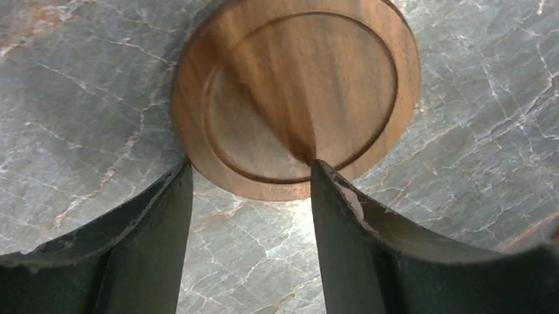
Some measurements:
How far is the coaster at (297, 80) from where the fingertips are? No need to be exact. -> ~0.04m.
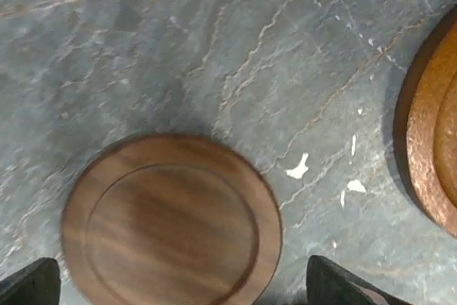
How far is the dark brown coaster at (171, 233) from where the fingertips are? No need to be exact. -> ~0.04m.
